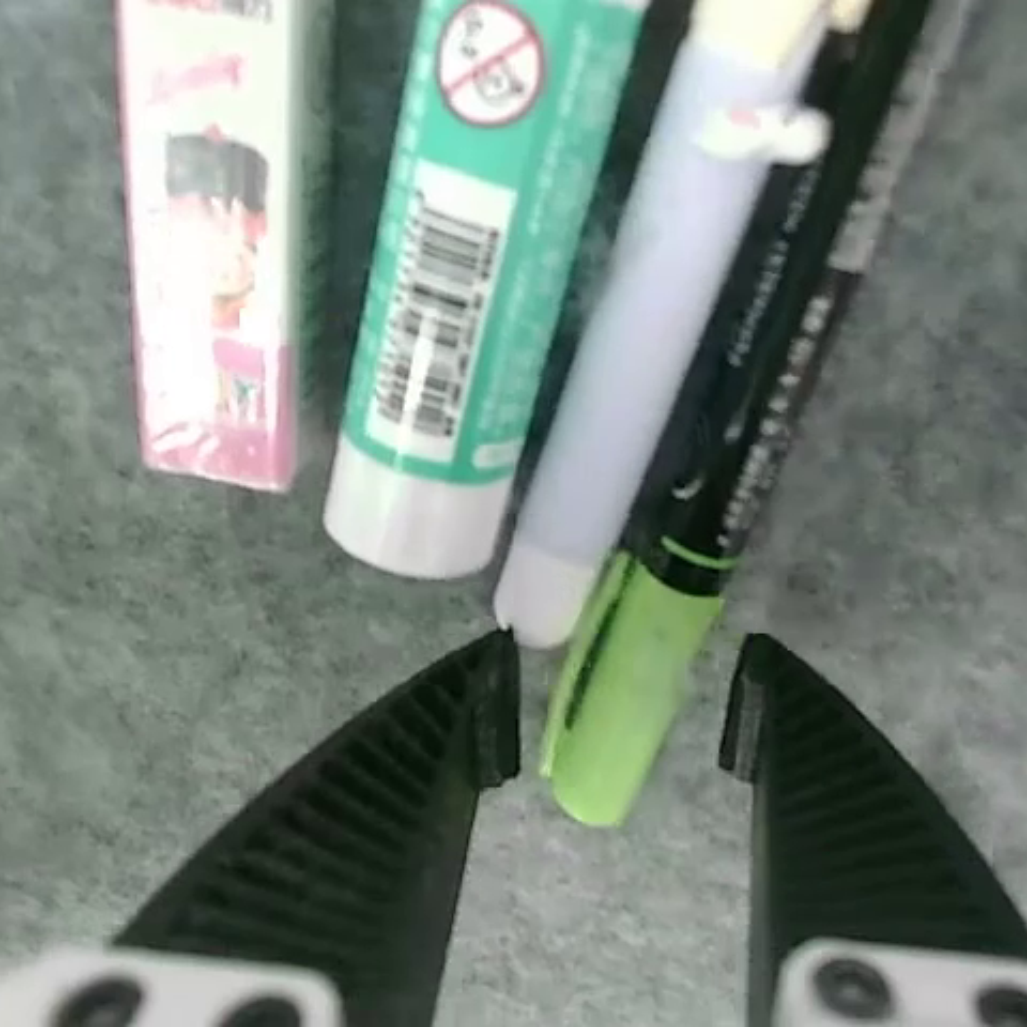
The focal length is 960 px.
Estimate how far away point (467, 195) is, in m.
0.094
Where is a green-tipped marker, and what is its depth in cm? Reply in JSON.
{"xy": [722, 493], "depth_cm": 11.7}
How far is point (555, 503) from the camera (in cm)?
12.0
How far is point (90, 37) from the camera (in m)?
0.106
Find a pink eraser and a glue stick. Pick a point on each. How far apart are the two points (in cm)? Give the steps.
Pink eraser: at (217, 236), depth: about 9.9 cm
Glue stick: at (465, 281), depth: about 9.8 cm
Gap in the image plane: about 2.6 cm
Depth gap = 9.9 - 9.8 = 0.1 cm
Total distance = sqrt(gap in the image plane^2 + depth gap^2) = sqrt(2.6^2 + 0.1^2) = 2.6 cm
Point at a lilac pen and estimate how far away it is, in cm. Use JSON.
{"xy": [647, 319], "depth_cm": 10.6}
